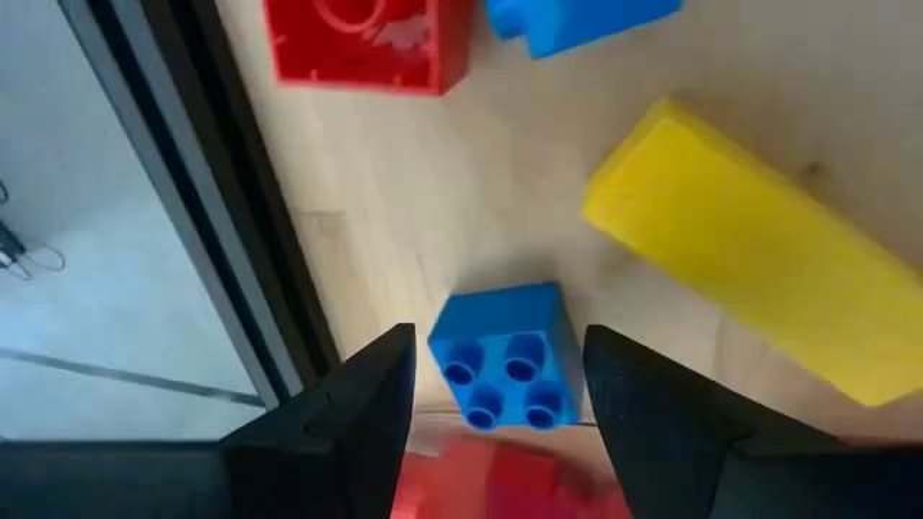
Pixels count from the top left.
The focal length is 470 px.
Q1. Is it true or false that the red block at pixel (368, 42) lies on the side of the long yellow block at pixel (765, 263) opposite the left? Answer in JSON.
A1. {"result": "false"}

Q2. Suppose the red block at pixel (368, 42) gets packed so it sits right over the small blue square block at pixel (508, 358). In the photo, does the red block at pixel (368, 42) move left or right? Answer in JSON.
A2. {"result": "right"}

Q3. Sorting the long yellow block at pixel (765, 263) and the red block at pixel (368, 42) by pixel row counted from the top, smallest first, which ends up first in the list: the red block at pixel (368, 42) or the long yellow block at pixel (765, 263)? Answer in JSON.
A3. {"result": "the red block"}

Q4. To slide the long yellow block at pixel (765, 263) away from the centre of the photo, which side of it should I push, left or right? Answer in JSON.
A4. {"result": "left"}

